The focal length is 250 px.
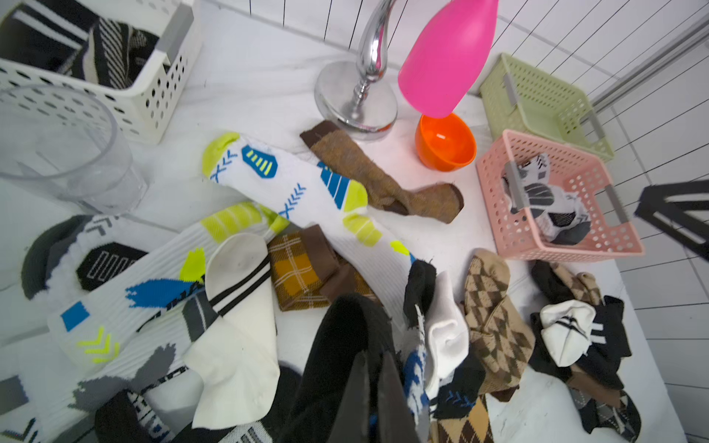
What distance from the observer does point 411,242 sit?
14.84 inches

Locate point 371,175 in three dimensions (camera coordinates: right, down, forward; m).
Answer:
(0.007, -0.061, 0.349)

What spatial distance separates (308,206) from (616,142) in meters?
0.813

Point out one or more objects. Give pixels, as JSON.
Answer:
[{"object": "black sock", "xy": [342, 337]}]

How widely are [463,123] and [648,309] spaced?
22.85 inches

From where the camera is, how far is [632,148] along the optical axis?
614 millimetres

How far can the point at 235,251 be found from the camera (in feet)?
0.836

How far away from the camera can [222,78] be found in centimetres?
35.5

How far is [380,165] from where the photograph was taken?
16.06 inches

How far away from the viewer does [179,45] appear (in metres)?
0.276

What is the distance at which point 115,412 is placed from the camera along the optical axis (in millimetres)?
192

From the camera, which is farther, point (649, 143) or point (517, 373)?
point (649, 143)

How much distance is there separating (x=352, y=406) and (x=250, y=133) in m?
0.354

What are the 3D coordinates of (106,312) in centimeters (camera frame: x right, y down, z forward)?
(-19.4, 6.3, 18.5)

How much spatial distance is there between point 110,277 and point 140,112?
5.92 inches

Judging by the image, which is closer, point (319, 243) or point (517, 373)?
point (319, 243)

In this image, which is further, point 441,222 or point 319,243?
point 441,222

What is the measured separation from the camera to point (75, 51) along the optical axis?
236 millimetres
